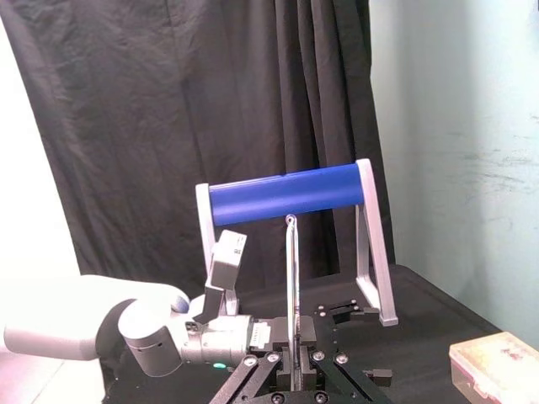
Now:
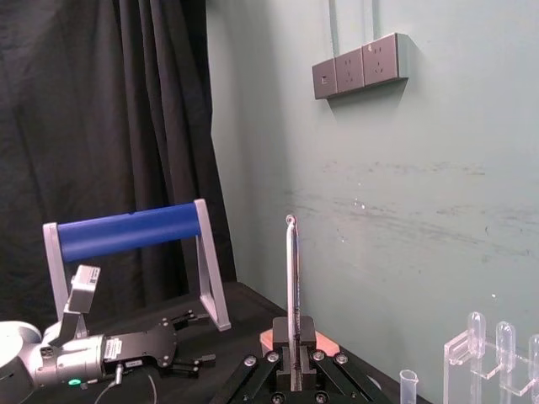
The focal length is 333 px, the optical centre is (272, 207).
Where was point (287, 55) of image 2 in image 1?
out of view
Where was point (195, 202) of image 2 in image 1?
[358, 162]
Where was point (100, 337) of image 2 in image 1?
[247, 317]
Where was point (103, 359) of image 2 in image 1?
[249, 347]
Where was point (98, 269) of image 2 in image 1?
[244, 237]
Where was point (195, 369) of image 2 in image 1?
[363, 383]
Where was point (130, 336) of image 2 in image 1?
[279, 321]
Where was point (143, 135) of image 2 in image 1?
[295, 97]
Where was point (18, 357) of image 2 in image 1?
[166, 327]
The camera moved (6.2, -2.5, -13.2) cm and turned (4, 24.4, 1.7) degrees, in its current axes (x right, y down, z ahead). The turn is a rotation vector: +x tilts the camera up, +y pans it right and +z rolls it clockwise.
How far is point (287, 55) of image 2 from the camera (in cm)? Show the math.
Same point in image 1: out of view, so can't triangulate
Depth ≈ 99.4 cm
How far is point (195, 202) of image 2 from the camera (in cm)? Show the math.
Same point in image 1: (358, 162)
Lens distortion: small
Without the rotation = (358, 162) rotated by (-4, -24.4, -1.7) degrees = (213, 186)
Disparity in x = 213 - 195 = 18 px
Pixels from centre = 213 - 272 = -59 px
Depth = (focal length · move right - pixels from centre · move ahead) / disparity = (333 · 6.2 - (-59) · (-13.2)) / 18 = (2064.6 - 778.8) / 18 = 1285.8 / 18 = 71.4 cm
